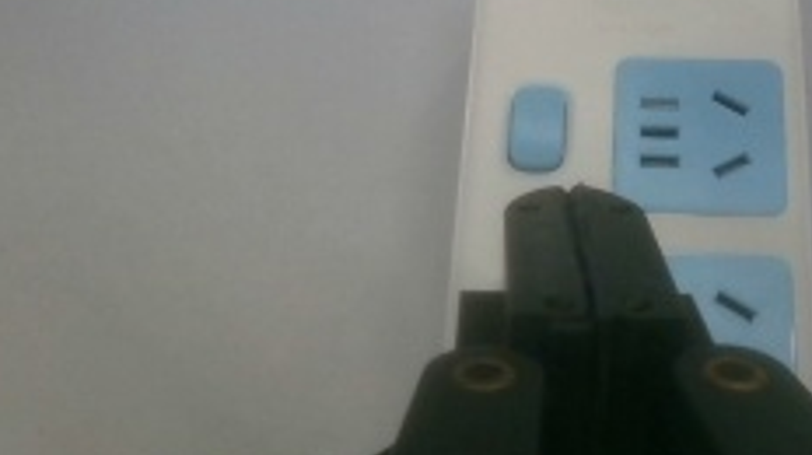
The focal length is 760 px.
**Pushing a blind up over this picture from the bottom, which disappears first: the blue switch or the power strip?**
The blue switch.

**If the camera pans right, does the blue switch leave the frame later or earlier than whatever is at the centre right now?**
Later.

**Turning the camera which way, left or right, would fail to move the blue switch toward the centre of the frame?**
Left.

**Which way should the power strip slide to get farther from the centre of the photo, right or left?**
Right.

